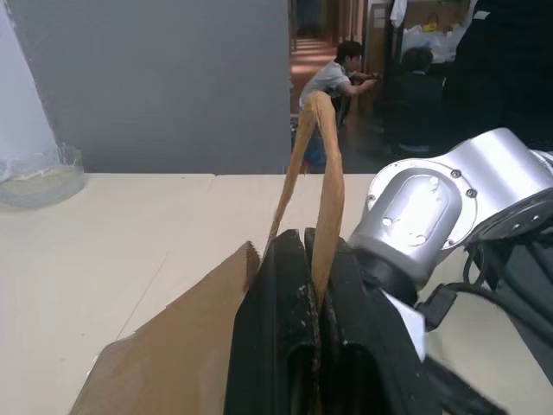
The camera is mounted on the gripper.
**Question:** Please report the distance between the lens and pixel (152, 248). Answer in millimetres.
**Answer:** roughly 469 millimetres

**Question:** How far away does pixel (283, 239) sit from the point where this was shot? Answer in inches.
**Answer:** roughly 3.2 inches

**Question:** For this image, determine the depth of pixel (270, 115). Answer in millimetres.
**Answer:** roughly 745 millimetres

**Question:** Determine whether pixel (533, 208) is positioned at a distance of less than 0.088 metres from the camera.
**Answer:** nope

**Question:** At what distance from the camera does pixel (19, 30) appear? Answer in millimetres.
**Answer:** roughly 649 millimetres

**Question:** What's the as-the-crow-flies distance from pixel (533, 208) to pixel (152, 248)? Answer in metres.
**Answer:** roughly 0.426 metres

